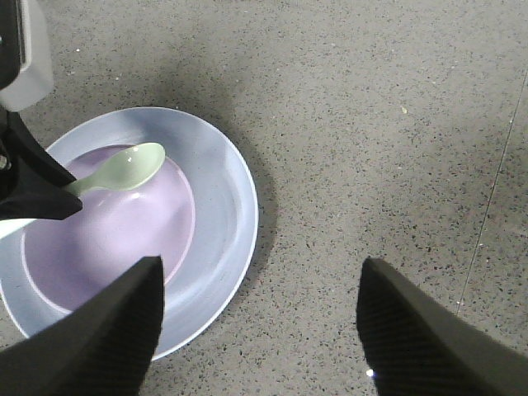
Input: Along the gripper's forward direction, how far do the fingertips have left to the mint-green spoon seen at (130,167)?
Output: 7.5 inches
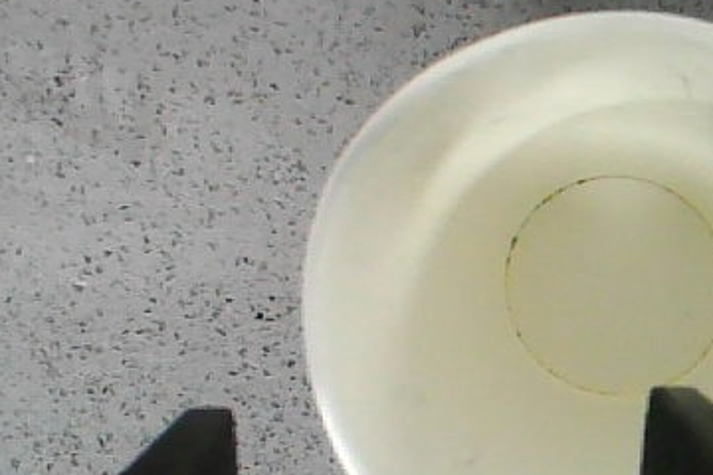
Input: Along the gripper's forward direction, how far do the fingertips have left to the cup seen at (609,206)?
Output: 5.7 inches
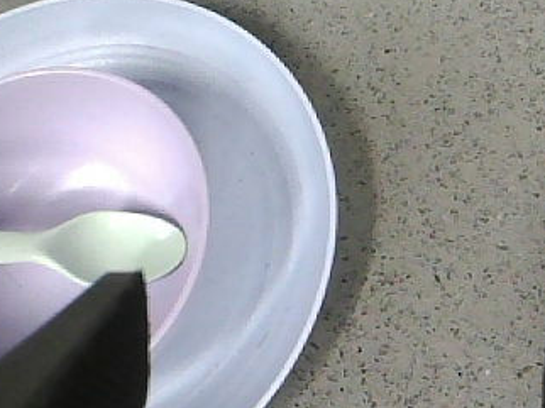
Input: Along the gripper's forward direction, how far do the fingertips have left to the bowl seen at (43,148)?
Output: 9.2 inches
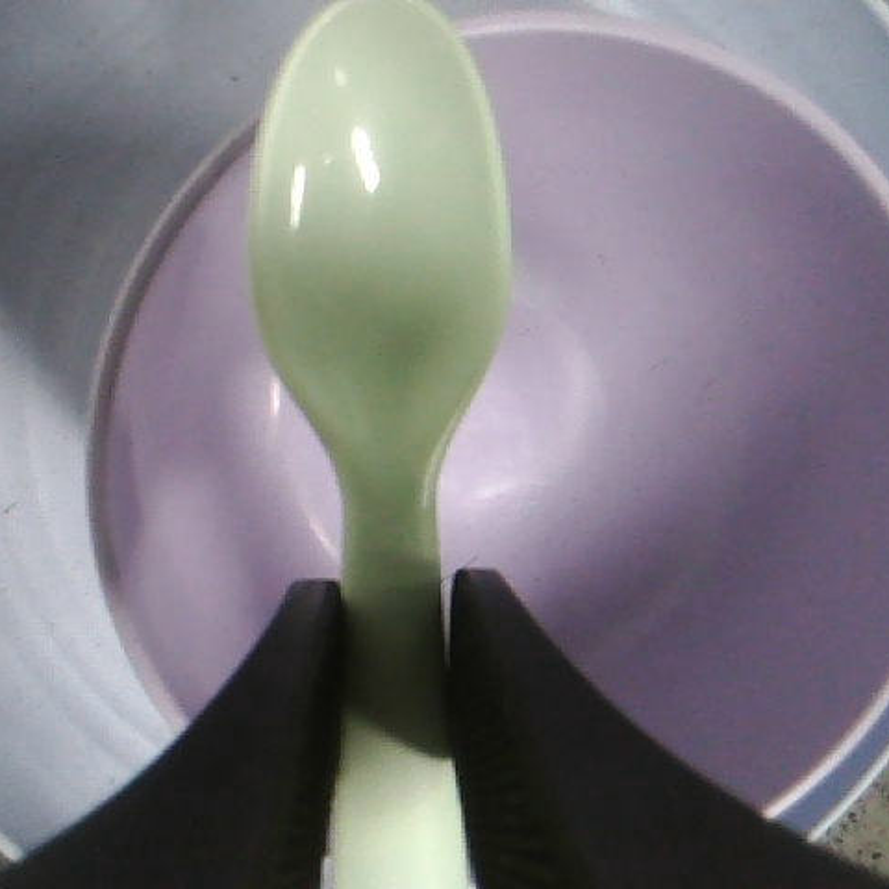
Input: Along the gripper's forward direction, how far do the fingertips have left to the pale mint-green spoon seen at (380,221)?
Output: 0.3 inches
